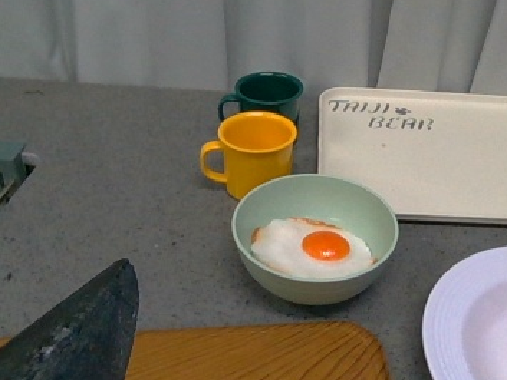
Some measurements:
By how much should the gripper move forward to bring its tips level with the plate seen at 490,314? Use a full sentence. In the gripper's forward direction, the gap from the tips to the plate seen at 490,314 measures 25.1 centimetres.
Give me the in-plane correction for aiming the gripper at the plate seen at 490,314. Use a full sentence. Lining up the fingers on the plate seen at 490,314 means moving them 12.3 centimetres right and 24.8 centimetres down.
